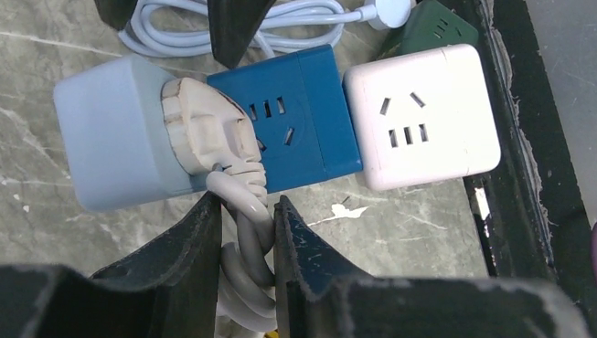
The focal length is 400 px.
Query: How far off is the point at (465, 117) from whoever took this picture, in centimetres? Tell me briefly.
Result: The point at (465, 117) appears at a camera distance of 17.0 cm.
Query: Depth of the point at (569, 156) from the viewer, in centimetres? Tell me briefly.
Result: Seen from the camera, the point at (569, 156) lies at a depth of 41.7 cm.
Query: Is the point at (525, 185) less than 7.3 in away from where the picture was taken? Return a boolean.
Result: false
